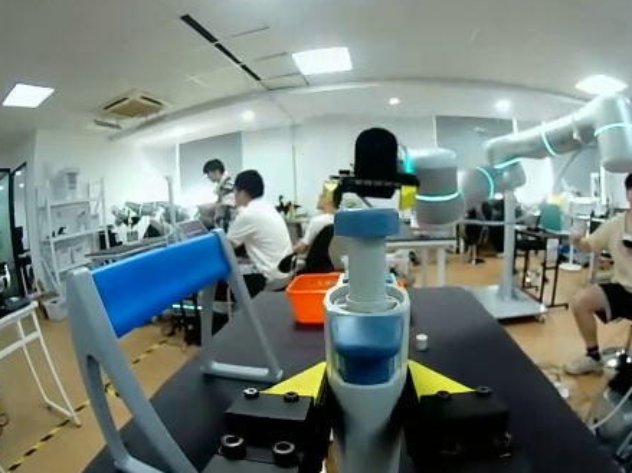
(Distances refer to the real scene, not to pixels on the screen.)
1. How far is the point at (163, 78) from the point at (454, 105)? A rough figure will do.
4.3 m
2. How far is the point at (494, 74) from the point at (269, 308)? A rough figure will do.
4.0 m
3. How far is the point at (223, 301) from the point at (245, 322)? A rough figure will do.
0.7 m
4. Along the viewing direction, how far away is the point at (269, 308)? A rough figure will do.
0.9 m
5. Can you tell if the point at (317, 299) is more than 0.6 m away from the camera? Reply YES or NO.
YES
